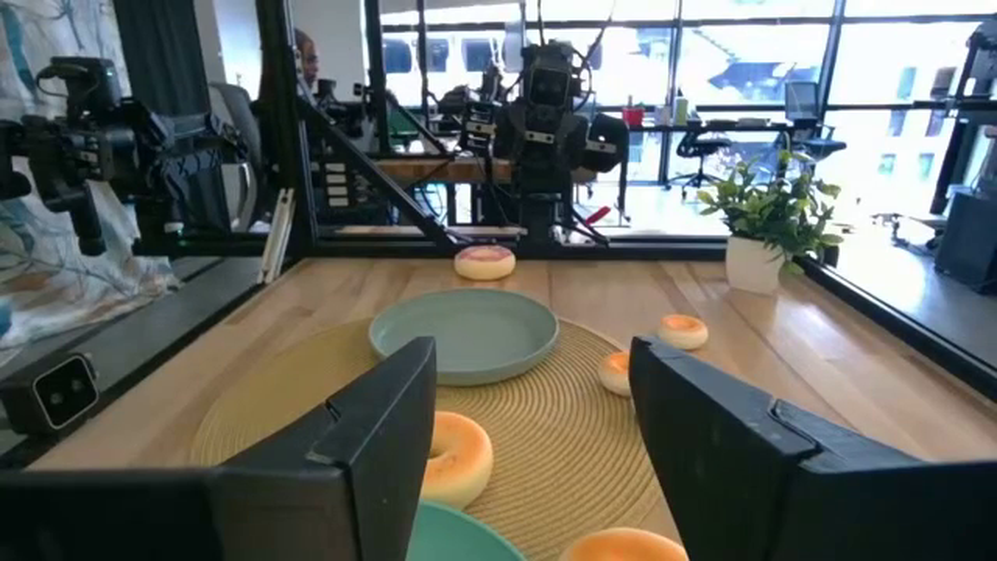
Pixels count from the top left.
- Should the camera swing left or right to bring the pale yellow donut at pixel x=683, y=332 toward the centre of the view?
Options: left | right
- right
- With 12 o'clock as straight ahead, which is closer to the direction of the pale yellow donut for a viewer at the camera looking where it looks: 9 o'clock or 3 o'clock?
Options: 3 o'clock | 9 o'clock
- 3 o'clock
